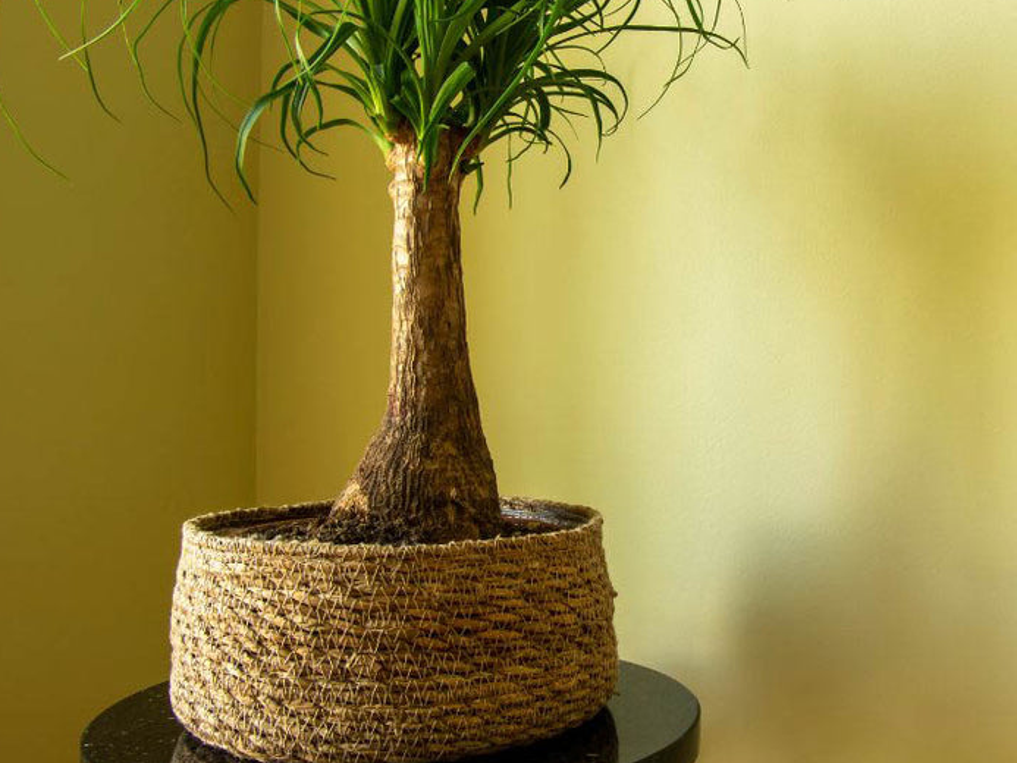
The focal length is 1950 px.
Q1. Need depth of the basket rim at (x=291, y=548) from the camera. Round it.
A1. 105 cm

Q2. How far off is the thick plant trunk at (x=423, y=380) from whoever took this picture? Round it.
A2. 113 cm

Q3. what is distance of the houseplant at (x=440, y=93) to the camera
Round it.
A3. 110 cm

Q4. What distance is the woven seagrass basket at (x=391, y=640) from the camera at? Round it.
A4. 103 cm

